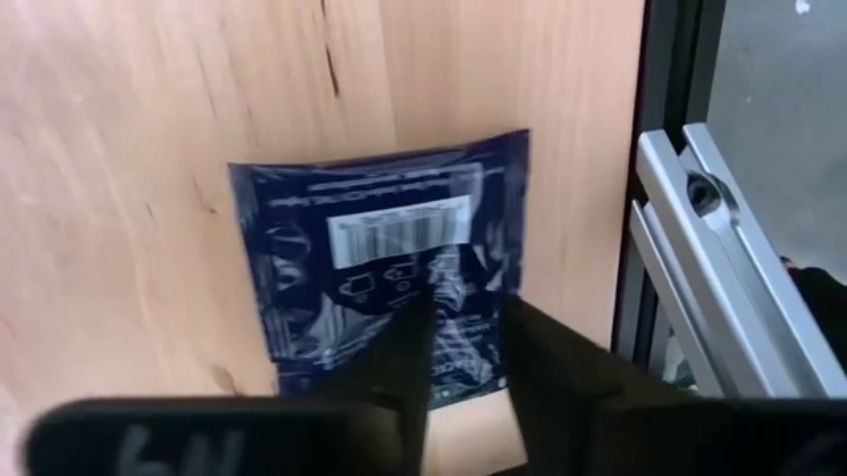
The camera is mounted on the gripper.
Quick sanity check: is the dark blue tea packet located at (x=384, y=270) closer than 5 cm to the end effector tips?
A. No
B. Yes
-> B. Yes
